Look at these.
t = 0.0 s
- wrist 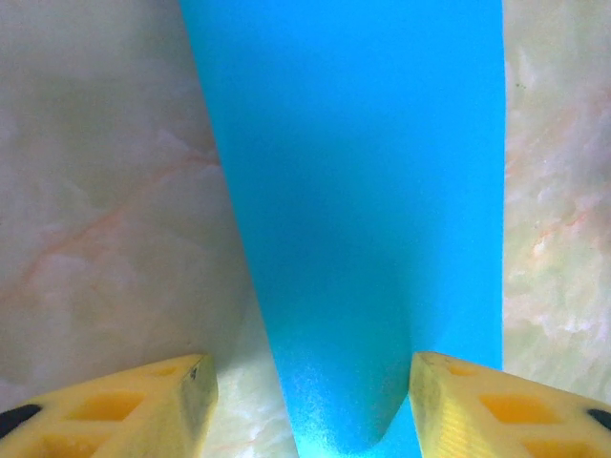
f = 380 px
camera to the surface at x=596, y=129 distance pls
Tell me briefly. It's roughly 14 cm from the lens.
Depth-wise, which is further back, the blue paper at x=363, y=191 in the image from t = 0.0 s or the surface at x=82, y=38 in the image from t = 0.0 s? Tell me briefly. Looks like the blue paper at x=363, y=191 in the image from t = 0.0 s.
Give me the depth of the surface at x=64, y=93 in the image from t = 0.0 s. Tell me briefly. Approximately 7 cm.
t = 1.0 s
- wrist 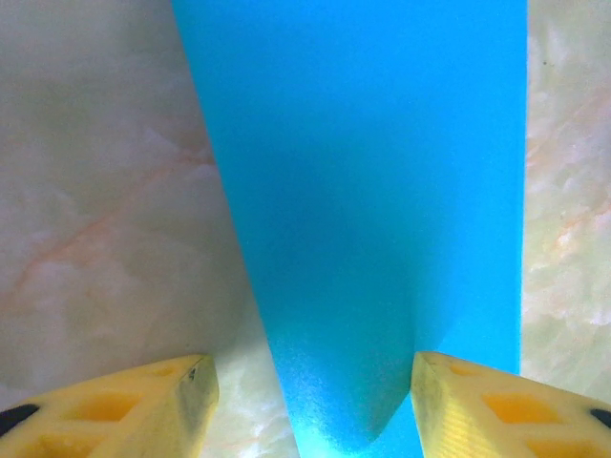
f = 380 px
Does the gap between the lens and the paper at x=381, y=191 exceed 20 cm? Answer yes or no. No
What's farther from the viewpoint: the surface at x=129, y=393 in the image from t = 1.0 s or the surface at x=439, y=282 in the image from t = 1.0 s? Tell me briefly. The surface at x=439, y=282 in the image from t = 1.0 s is more distant.
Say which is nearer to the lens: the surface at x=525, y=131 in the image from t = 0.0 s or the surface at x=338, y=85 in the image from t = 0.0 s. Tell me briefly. the surface at x=338, y=85 in the image from t = 0.0 s
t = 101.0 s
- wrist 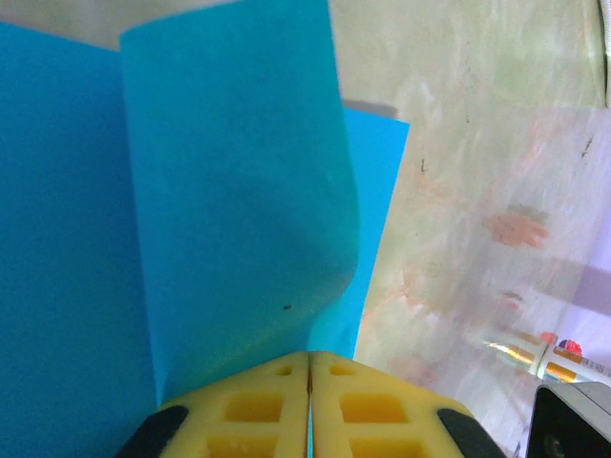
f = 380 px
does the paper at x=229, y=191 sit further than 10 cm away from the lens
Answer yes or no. No
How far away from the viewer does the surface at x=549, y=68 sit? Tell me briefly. I'd estimate 17 cm.
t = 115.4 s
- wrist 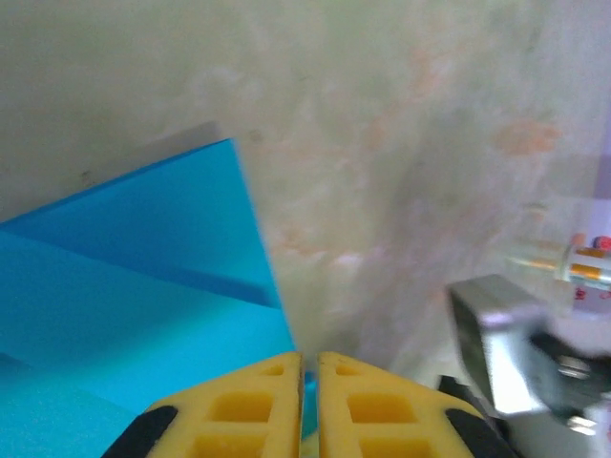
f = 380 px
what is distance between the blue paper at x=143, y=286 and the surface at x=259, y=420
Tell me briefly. Looks like 5 cm.
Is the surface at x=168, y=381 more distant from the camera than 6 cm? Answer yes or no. Yes
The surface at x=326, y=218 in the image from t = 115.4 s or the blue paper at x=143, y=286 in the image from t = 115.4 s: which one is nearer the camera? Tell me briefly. The blue paper at x=143, y=286 in the image from t = 115.4 s, it seems.
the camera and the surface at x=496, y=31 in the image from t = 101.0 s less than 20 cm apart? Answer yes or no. Yes
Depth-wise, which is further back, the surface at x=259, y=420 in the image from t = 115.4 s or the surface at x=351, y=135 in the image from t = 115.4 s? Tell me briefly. The farther one is the surface at x=351, y=135 in the image from t = 115.4 s.
